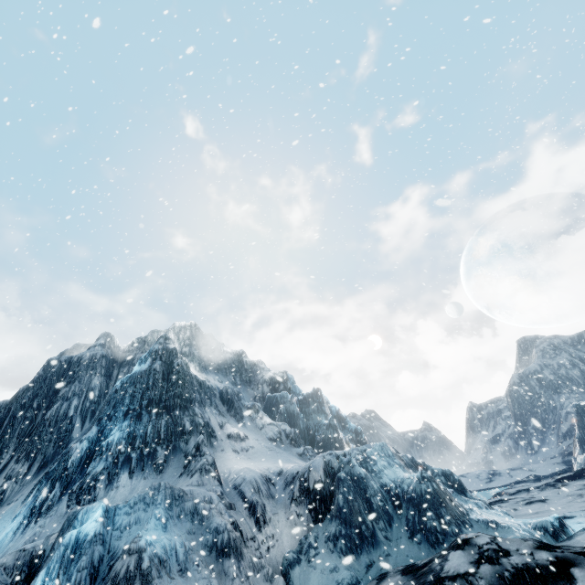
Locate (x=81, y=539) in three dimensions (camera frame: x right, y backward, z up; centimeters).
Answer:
(-751, -1042, -881)

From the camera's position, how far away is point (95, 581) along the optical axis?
31.7ft

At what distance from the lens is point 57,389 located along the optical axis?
31.1 metres

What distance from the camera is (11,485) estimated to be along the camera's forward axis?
23016 millimetres

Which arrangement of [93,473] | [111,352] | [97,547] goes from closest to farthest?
[97,547], [93,473], [111,352]

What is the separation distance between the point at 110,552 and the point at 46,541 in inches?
129

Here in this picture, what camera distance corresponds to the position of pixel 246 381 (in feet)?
137

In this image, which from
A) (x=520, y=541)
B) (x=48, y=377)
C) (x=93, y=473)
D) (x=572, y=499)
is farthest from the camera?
(x=48, y=377)

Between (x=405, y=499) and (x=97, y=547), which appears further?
(x=405, y=499)

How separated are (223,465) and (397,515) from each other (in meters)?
12.1

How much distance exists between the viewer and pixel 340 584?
10.9 m

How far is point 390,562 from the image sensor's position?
11.8 metres

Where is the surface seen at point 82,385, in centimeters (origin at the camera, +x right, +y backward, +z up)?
(-2265, -3158, -1002)

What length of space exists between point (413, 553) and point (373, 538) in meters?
1.69

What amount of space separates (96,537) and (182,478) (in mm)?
6302

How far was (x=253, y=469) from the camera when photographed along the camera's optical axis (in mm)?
19094

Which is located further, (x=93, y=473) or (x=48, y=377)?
(x=48, y=377)

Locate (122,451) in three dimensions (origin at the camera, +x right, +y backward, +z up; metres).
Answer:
(-11.72, -20.22, -10.96)

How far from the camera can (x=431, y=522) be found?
12.6 m

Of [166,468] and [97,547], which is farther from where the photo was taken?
[166,468]

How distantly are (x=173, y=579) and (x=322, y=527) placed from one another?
702 centimetres

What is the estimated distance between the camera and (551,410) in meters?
69.6

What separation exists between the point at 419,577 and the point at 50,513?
65.9 feet
